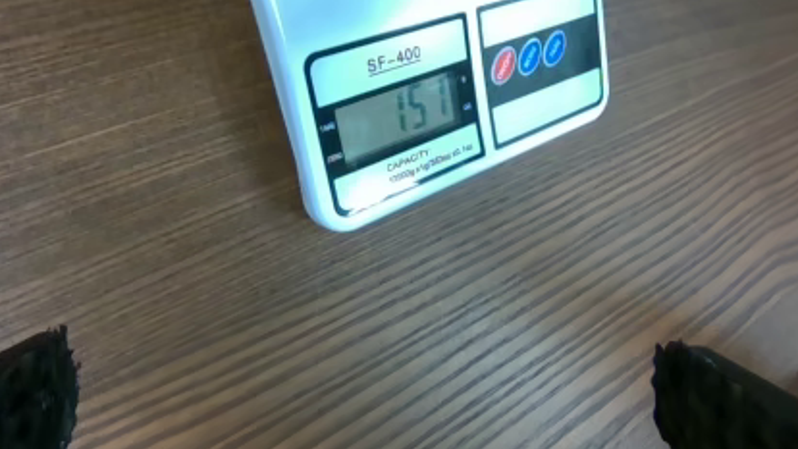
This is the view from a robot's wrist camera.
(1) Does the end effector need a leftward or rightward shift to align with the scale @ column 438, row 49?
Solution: Looks like right.
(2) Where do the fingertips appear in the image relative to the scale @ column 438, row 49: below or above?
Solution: The fingertips appear below the scale @ column 438, row 49 in the image.
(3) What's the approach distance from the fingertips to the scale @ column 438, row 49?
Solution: Approx. 14.2 centimetres.
